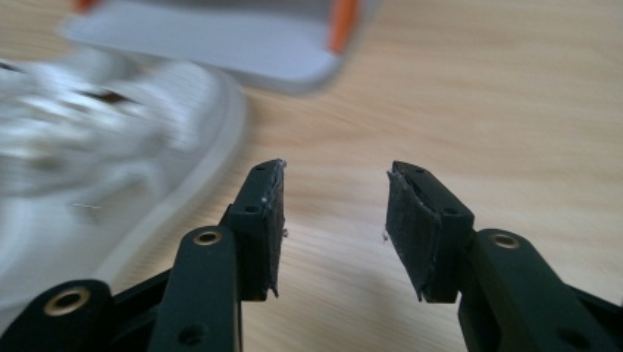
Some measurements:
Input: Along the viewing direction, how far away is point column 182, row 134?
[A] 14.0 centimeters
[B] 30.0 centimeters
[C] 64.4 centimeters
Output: [A] 14.0 centimeters
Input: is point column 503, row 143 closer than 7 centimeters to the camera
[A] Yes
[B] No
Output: [B] No
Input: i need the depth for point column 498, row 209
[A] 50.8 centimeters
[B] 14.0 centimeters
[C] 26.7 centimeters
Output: [B] 14.0 centimeters
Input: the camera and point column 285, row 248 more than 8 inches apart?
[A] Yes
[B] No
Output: [B] No
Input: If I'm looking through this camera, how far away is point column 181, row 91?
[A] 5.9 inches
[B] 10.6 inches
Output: [A] 5.9 inches
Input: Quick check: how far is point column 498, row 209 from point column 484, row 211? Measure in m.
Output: 0.007 meters
